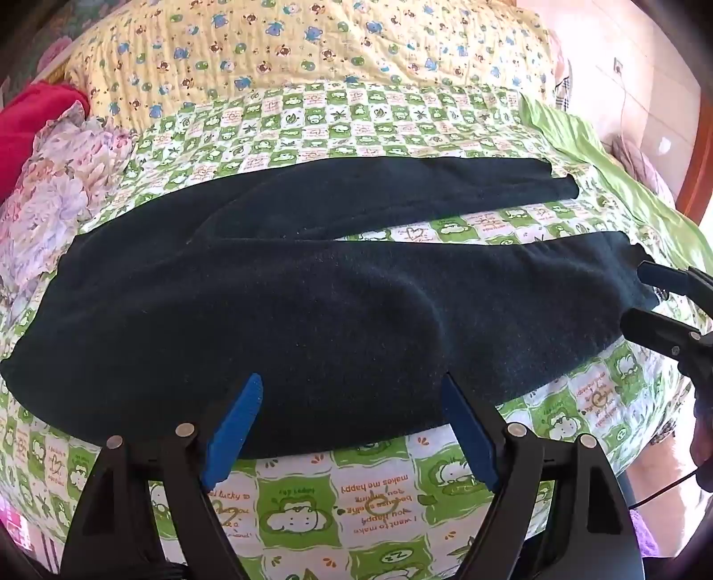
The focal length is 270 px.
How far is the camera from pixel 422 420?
125 millimetres

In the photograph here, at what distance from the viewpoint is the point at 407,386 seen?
0.434 feet

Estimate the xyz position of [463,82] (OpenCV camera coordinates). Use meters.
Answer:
(0.277, -0.531, 0.473)

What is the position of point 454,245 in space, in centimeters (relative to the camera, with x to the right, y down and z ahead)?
(7.6, -4.0, 18.8)

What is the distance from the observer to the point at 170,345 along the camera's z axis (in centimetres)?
14.5

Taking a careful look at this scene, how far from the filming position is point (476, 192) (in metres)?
0.26

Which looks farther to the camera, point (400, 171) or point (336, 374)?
point (400, 171)

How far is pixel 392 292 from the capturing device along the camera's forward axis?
0.16 metres

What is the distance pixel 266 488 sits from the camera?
0.351 ft

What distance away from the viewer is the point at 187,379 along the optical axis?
0.447 ft

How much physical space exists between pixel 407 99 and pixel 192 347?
568mm

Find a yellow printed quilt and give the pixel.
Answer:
(311,48)

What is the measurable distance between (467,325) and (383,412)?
69mm

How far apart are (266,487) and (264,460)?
0.59 inches

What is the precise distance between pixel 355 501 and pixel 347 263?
140mm

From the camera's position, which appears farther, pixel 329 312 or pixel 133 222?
pixel 133 222

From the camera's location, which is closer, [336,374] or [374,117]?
[336,374]

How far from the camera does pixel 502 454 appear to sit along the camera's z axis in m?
0.06
